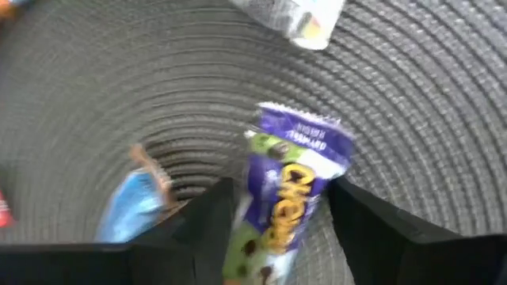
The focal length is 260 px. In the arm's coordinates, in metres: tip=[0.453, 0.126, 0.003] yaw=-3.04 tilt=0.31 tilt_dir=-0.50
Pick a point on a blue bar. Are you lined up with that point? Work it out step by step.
Blue bar: at (131, 207)
Spot straight below the gripper: (281, 187)
Offset right in the picture ~ -0.062 m
Offset up in the picture ~ -0.009 m
Picture right, in the arm's axes = (cos(yaw), sin(yaw)) = (cos(-3.04), sin(-3.04)) = (-0.995, -0.101)
Picture up, in the arm's axes = (-sin(yaw), cos(yaw)) = (0.101, -0.995)
Move = offset right * picture right + offset up * picture up = -0.062 * (-0.995, -0.101) + (-0.009) * (0.101, -0.995) = (0.061, 0.015) m
Goal = tip + move = (0.453, 0.126) + (0.061, 0.015) = (0.514, 0.141) m
Distance to move = sqrt(0.061**2 + 0.015**2) = 0.063 m
Lined up (within 0.02 m)? 0.063 >= 0.02, so no
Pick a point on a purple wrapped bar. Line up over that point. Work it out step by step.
Purple wrapped bar: at (289, 190)
Spot straight below the gripper: (281, 187)
Offset right in the picture ~ 0.005 m
Offset up in the picture ~ 0.004 m
Picture right, in the arm's axes = (cos(yaw), sin(yaw)) = (cos(-3.04), sin(-3.04)) = (-0.995, -0.101)
Picture up, in the arm's axes = (-sin(yaw), cos(yaw)) = (0.101, -0.995)
Move = offset right * picture right + offset up * picture up = 0.005 * (-0.995, -0.101) + 0.004 * (0.101, -0.995) = (-0.005, -0.004) m
Goal = tip + move = (0.453, 0.126) + (-0.005, -0.004) = (0.448, 0.122) m
Distance to move = sqrt((-0.005)**2 + (-0.004)**2) = 0.006 m
Already lined up (within 0.02 m)? 0.006 < 0.02, so yes
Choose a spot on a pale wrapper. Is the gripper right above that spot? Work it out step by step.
Pale wrapper: at (297, 18)
Spot straight below the gripper: (281, 187)
Offset right in the picture ~ 0.005 m
Offset up in the picture ~ 0.067 m
Picture right, in the arm's axes = (cos(yaw), sin(yaw)) = (cos(-3.04), sin(-3.04)) = (-0.995, -0.101)
Picture up, in the arm's axes = (-sin(yaw), cos(yaw)) = (0.101, -0.995)
Move = offset right * picture right + offset up * picture up = 0.005 * (-0.995, -0.101) + 0.067 * (0.101, -0.995) = (0.002, -0.067) m
Goal = tip + move = (0.453, 0.126) + (0.002, -0.067) = (0.455, 0.059) m
Distance to move = sqrt(0.002**2 + (-0.067)**2) = 0.067 m
Lined up (within 0.02 m)? 0.067 >= 0.02, so no
